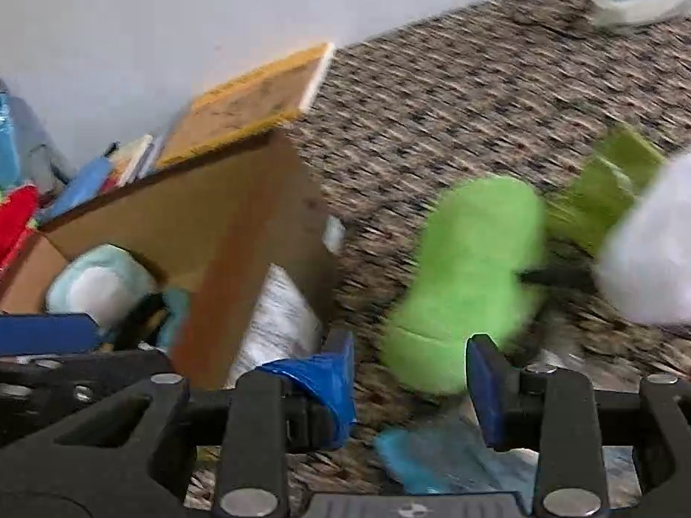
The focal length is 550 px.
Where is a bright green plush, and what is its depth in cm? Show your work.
Position in the image: (466, 266)
Opposite edges: (413, 265), (534, 314)
Apparent size = sqrt((534 - 413)^2 + (314 - 265)^2) = 131 px
Physical size ≈ 7.0 cm
Depth = focal length * physical size / apparent size = 550 * 7.0 / 131 = 29.4 cm
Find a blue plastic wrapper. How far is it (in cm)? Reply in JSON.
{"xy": [437, 460], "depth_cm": 25.3}
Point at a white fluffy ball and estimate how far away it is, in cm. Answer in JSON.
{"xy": [682, 237], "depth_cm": 23.4}
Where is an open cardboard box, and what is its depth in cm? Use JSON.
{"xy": [238, 231], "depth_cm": 30.5}
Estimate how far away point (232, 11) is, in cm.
74.6
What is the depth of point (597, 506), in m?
0.05
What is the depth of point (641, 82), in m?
0.43
